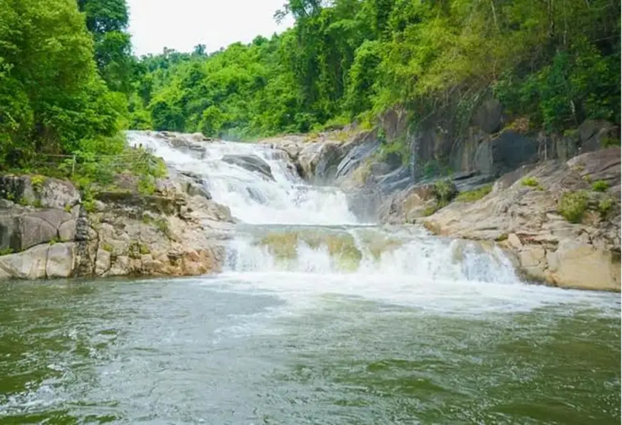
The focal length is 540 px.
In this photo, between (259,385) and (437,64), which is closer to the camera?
(259,385)

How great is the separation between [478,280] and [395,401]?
8998 millimetres

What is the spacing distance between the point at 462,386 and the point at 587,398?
105 centimetres

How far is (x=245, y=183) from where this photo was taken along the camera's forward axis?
71.6ft

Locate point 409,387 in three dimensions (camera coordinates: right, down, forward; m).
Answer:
(0.91, 1.62, 5.01)

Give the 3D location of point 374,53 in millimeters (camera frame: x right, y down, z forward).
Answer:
(3584, -9004, 30578)

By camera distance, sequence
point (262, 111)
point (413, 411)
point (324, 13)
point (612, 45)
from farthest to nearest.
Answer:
point (262, 111) > point (324, 13) > point (612, 45) > point (413, 411)

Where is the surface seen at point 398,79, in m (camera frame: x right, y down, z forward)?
(3.54, -5.38, 21.84)

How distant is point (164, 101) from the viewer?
53.9m

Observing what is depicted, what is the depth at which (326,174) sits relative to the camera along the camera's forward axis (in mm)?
26266

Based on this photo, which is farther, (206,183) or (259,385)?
(206,183)

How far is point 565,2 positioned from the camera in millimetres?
16703

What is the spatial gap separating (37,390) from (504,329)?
19.0 feet

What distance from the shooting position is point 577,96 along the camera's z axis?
1641 cm

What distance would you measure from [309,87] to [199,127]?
547 inches

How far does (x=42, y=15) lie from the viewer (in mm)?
14156

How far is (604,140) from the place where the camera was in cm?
1566

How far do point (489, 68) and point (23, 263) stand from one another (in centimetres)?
1606

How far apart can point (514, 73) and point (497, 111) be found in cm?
139

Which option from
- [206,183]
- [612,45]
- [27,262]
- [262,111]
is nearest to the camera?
[27,262]

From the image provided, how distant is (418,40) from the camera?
21.9m

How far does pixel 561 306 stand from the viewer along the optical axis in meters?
9.60

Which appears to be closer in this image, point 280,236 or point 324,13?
point 280,236
